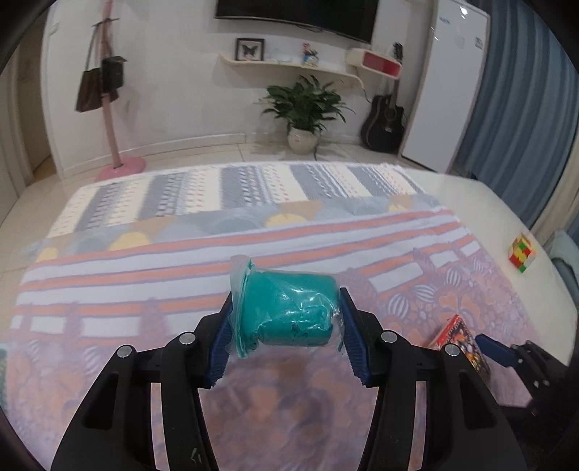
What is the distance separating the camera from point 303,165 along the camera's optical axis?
0.396 meters

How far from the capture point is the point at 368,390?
0.447 ft

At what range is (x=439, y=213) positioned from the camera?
333 mm

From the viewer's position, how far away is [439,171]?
5.135ft

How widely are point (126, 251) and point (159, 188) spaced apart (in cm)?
13.4

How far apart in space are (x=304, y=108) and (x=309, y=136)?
20.7 centimetres

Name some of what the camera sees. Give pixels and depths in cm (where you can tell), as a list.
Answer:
- potted plant (306, 108): 113.8 cm
- pink coat stand (108, 120)
- patterned cloth (144, 275): 18.2 cm
- guitar (383, 121): 156.6 cm

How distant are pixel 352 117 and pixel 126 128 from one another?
5.643ft

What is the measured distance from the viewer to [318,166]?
1.304ft

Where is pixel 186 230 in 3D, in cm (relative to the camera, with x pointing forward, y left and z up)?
(23.4, 11.8, 1.0)

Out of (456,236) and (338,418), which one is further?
(456,236)

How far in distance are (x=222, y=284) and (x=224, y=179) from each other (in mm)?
196

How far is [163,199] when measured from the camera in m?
0.275

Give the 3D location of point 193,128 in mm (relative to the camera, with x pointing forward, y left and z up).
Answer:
(1286, 657, 755)

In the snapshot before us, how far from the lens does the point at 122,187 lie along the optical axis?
289 millimetres

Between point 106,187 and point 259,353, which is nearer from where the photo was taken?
point 259,353

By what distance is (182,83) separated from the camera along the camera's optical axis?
103.6cm

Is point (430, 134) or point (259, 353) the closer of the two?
point (259, 353)
